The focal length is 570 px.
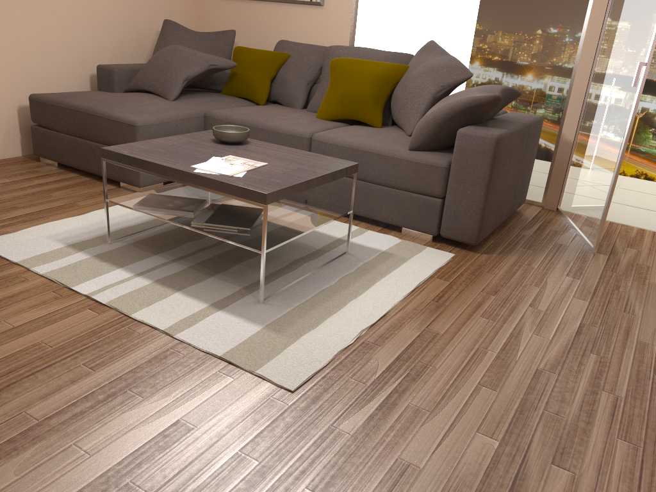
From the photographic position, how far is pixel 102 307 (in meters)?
2.58

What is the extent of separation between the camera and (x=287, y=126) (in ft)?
13.4

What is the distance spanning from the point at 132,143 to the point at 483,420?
2325 millimetres

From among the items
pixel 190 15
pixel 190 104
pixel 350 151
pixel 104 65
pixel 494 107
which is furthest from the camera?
pixel 190 15

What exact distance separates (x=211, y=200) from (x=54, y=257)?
89 cm

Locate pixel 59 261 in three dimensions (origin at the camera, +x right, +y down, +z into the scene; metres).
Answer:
(-1.40, 0.08, 2.97)

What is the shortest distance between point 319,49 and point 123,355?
3548 mm

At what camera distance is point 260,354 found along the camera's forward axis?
2.32 m

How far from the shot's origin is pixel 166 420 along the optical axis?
1920 millimetres

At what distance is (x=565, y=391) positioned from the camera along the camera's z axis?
2.28 metres

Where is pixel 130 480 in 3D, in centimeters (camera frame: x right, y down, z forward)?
(-58, 69, 167)

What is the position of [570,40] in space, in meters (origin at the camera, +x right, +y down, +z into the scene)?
(1.83, -1.55, 4.29)

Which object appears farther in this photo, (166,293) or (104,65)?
(104,65)

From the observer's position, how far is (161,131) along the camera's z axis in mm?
4091

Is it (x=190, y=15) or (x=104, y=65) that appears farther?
(x=190, y=15)

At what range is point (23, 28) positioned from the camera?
4534mm

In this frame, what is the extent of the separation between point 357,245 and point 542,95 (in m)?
2.14

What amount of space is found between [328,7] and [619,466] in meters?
4.52

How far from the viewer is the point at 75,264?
116 inches

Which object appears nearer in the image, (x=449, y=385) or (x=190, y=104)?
(x=449, y=385)

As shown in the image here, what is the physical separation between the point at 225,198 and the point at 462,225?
1.47 metres

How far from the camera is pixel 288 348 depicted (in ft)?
7.81

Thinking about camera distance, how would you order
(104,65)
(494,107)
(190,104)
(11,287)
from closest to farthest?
(11,287) → (494,107) → (190,104) → (104,65)
